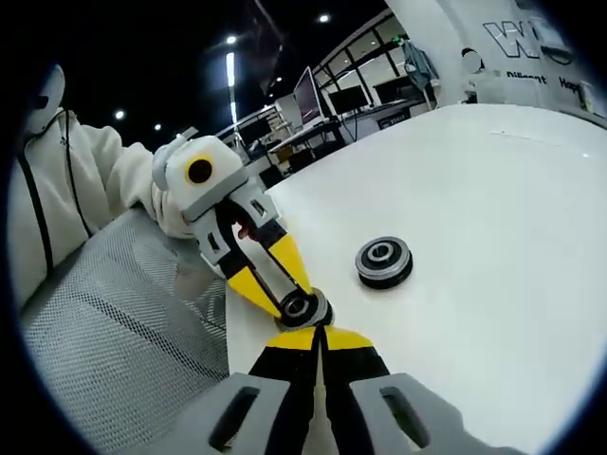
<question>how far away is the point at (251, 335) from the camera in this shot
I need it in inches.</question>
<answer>6.3 in</answer>
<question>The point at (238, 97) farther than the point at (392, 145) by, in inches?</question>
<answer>132.2 in</answer>
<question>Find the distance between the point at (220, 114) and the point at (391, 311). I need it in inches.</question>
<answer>219.4 in</answer>
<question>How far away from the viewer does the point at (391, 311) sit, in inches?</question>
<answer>4.8 in</answer>
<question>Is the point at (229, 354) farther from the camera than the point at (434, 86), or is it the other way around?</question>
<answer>the point at (434, 86)</answer>
